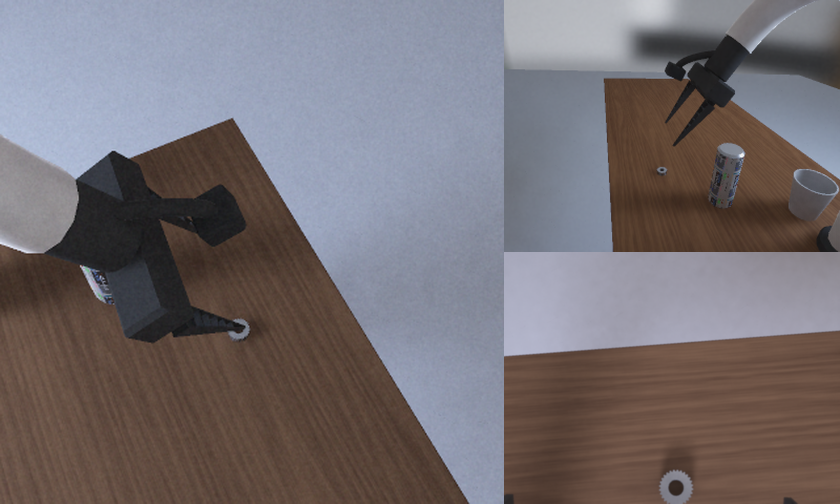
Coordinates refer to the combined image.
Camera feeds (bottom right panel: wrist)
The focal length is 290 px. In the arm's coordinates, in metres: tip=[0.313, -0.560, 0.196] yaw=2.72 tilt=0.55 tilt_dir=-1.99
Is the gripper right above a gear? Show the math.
Gear: at (684, 482)
Where the gripper would land: (660, 497)
Gap right in the picture ~ 0.018 m
Gap up in the picture ~ 0.011 m
Picture right, in the arm's axes = (cos(yaw), sin(yaw)) = (cos(2.72), sin(2.72)) = (-0.912, 0.409)
Picture up, in the arm's axes = (-sin(yaw), cos(yaw)) = (-0.409, -0.912)
Move = gap right * picture right + gap up * picture up = 0.018 * (-0.912, 0.409) + 0.011 * (-0.409, -0.912) = (-0.021, -0.003) m
Goal = tip + move = (0.313, -0.560) + (-0.021, -0.003) = (0.292, -0.563) m
Length of the move = sqrt((-0.021)**2 + (-0.003)**2) = 0.021 m
Lined up (within 0.02 m)? 0.021 >= 0.02, so no
